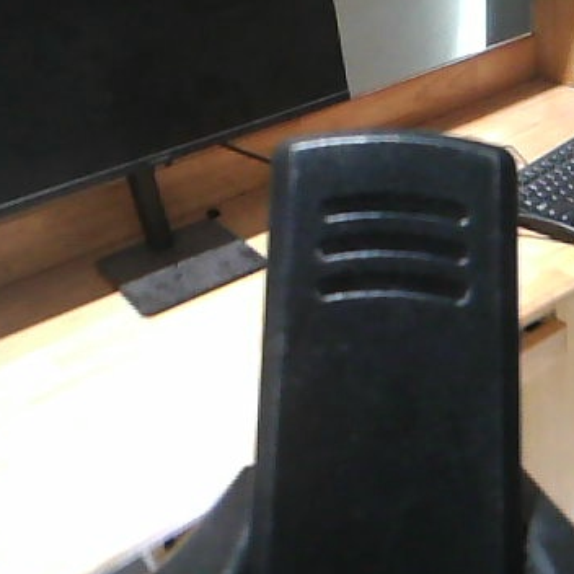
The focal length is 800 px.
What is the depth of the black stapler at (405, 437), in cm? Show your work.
Actual size: about 3.2 cm
Edge pixels: (258, 437), (519, 437)
Size in the image = 519 - 258 = 261 px
Distance = focal length * actual size / size in the image = 800 * 3.2 / 261 = 9.8 cm
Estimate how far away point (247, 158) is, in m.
1.144
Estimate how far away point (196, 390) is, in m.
0.784
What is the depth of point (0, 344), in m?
0.903
